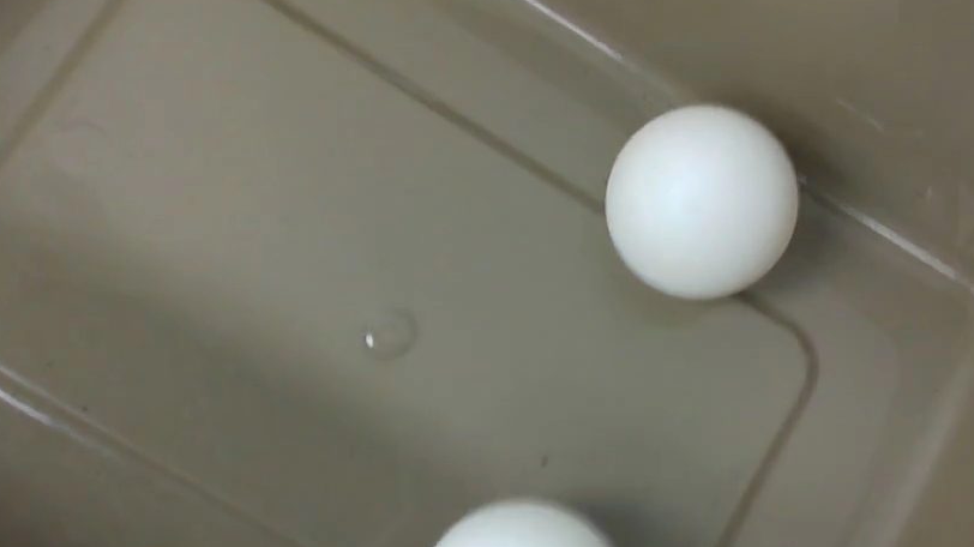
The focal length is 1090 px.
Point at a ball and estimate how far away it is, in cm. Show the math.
Pixel: (705, 182)
Edges: (702, 106), (702, 299)
Apparent size = 299 − 106 = 193 px
True size ≈ 3.9 cm
Distance = focal length × true size / apparent size = 1090 × 3.9 / 193 = 22.0 cm
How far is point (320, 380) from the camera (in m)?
0.232
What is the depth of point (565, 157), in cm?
24.8
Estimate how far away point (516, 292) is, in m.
0.242
